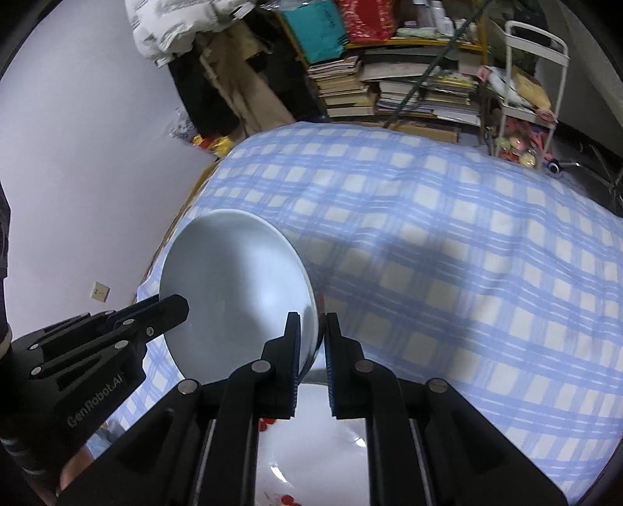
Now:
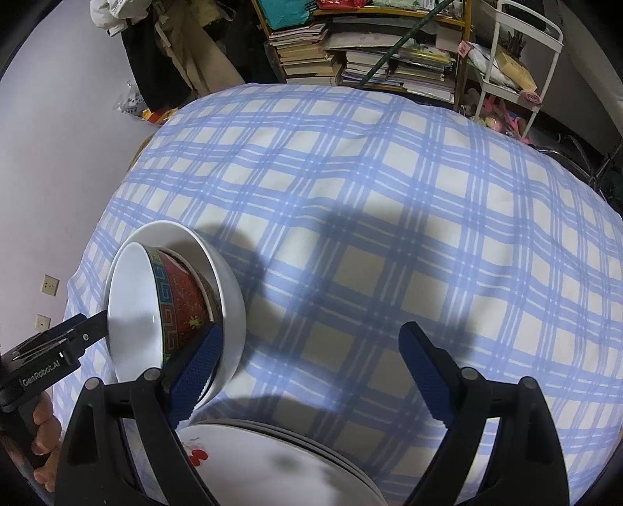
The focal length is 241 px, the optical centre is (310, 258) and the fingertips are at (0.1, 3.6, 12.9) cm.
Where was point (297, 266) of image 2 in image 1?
[354, 275]
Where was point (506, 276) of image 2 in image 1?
[503, 280]
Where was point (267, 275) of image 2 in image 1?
[332, 281]
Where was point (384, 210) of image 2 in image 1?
[414, 236]
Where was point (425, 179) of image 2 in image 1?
[443, 211]
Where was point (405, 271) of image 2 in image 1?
[427, 278]
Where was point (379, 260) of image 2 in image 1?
[409, 271]
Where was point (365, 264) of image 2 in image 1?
[400, 273]
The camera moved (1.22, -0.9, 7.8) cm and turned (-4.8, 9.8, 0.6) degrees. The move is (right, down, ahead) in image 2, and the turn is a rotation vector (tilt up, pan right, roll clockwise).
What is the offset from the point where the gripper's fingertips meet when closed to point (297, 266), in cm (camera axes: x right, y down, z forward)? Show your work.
Match in image 1: (354, 275)
Lens distortion: too large to triangulate
Depth by eye ≈ 16.3 cm
Right of the camera = (x - centre x) · depth / focal length = (297 - 310) · 16.3 / 241 = -0.9 cm
Down from the camera = (y - centre y) · depth / focal length = (266 - 258) · 16.3 / 241 = 0.5 cm
Offset = (right, down, depth) - fingertips = (-0.9, 0.5, 16.3) - (0.1, 3.6, 12.9) = (-1.0, -3.1, 3.4) cm
Between the fingers? no
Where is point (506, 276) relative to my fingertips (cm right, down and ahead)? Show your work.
Match in image 1: (503, 280)
Lens distortion: too large to triangulate
Depth by eye ≈ 13.1 cm
Right of the camera ≈ 14.2 cm
Down from the camera ≈ 1.3 cm
Offset = (right, down, depth) - fingertips = (14.2, 1.3, 13.1) - (0.1, 3.6, 12.9) = (14.1, -2.3, 0.2) cm
Between the fingers? no
